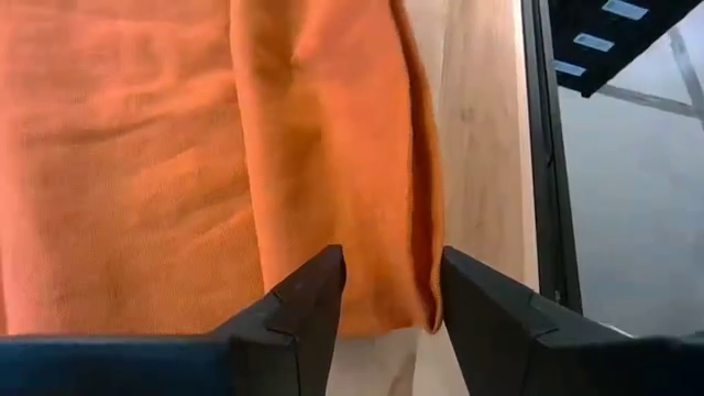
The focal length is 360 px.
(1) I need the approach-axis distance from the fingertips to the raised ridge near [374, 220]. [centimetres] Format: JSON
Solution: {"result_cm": 3.0}
